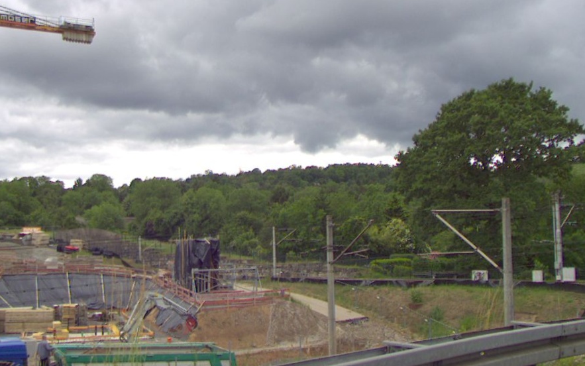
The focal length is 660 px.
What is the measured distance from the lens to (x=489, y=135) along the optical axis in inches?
2649

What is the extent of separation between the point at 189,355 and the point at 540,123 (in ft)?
162

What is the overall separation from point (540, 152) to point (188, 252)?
35235mm

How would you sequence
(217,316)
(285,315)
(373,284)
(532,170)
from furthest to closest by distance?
(532,170) > (373,284) > (285,315) > (217,316)

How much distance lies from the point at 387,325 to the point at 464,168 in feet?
108

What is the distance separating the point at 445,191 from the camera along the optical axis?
69.0 metres

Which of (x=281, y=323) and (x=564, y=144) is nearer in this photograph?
(x=281, y=323)

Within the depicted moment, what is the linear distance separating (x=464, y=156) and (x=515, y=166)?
40.8ft

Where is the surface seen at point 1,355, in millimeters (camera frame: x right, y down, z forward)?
(-11014, 6314, 23252)

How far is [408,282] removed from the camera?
61815 millimetres

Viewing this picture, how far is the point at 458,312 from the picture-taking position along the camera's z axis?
51996 mm

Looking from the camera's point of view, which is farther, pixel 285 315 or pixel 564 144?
pixel 564 144

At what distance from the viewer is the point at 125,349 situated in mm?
28424

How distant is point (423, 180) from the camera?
70.1m

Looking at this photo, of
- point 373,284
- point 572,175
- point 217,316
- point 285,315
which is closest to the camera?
point 217,316

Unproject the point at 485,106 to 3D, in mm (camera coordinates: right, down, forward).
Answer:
(17933, -6851, 68100)

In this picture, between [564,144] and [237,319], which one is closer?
[237,319]

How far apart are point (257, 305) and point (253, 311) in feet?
2.99

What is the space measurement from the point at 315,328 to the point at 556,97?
3595 centimetres

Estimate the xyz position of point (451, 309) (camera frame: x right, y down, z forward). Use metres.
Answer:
(11.85, 9.39, 52.86)

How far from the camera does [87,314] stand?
54008 mm

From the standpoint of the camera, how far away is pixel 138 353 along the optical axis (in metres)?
26.2

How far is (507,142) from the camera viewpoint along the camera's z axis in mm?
63945
